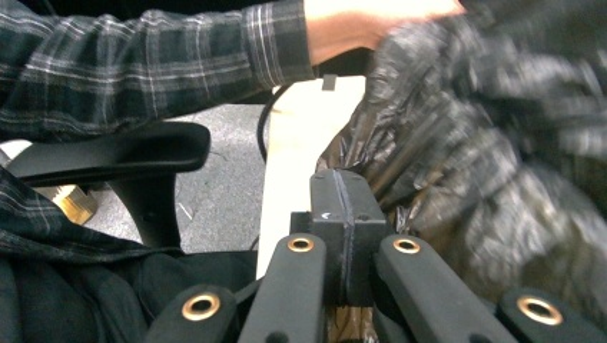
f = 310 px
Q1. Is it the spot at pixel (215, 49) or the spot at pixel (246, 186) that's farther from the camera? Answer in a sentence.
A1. Of the spot at pixel (215, 49) and the spot at pixel (246, 186), the one sitting further away is the spot at pixel (246, 186).

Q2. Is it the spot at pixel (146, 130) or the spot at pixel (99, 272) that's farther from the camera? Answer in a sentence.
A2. Of the spot at pixel (146, 130) and the spot at pixel (99, 272), the one sitting further away is the spot at pixel (146, 130).

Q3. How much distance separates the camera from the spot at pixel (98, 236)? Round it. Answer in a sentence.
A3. The spot at pixel (98, 236) has a depth from the camera of 0.36 m.

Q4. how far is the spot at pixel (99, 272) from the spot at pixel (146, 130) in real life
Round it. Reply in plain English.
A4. Straight-line distance, the spot at pixel (146, 130) to the spot at pixel (99, 272): 0.18 m.

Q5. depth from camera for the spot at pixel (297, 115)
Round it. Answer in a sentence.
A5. The distance between the camera and the spot at pixel (297, 115) comes out to 0.42 m.

